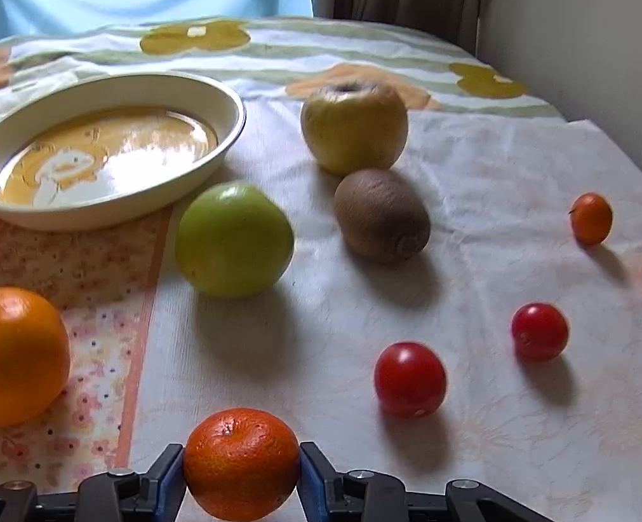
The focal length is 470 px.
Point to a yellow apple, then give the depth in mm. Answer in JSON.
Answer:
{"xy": [354, 124], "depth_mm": 296}

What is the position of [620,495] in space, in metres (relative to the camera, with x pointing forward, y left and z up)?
(0.177, -0.154, -0.103)

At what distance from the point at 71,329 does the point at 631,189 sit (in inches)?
19.30

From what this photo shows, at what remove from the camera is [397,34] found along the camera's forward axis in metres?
1.280

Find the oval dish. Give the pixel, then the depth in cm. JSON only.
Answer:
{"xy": [206, 157], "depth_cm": 26.3}

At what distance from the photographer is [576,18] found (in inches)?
39.27

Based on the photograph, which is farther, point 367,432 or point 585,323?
point 585,323

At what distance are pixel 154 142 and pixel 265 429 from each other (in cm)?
26.7

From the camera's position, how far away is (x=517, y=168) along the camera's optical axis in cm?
38.0

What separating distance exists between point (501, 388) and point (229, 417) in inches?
5.67

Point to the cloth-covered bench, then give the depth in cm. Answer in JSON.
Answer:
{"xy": [475, 173], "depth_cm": 36.0}

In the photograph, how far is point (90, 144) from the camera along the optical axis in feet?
1.077

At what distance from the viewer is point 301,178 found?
320mm

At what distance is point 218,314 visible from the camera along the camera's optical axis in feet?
0.744

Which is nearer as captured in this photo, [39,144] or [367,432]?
[367,432]

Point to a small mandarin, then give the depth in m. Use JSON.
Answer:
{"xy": [242, 465], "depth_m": 0.120}

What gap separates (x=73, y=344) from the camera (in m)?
0.203

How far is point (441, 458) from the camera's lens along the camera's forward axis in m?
0.185

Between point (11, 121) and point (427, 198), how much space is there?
12.77 inches

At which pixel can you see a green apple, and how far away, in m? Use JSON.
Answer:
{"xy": [234, 239], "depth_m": 0.210}

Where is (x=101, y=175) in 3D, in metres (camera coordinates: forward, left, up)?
(0.297, 0.147, 0.064)

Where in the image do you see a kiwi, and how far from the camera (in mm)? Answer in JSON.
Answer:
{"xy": [381, 215], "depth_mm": 252}

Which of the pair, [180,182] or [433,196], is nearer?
[180,182]
